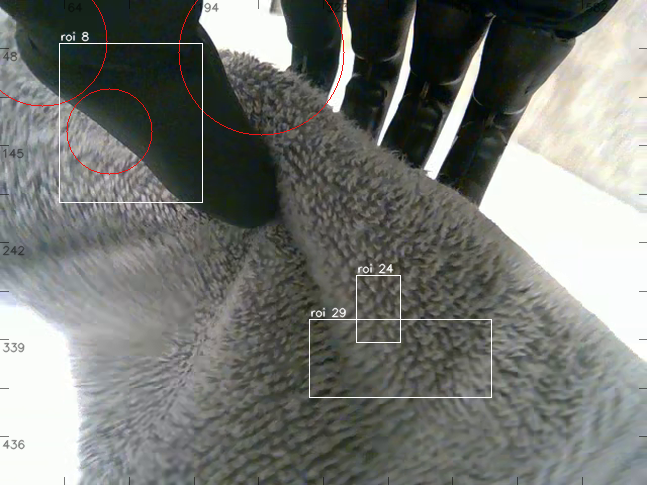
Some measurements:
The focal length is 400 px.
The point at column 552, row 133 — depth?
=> ~52.4cm
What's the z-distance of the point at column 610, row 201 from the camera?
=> ~47.3cm
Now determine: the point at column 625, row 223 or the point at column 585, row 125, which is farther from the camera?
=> the point at column 585, row 125
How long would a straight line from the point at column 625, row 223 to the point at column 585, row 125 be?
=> ~14.1cm
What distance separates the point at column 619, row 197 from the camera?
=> ~48.5cm
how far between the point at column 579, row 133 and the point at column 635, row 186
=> ~9.0cm
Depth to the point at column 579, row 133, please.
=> ~50.2cm
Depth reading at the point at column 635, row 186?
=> ~47.2cm
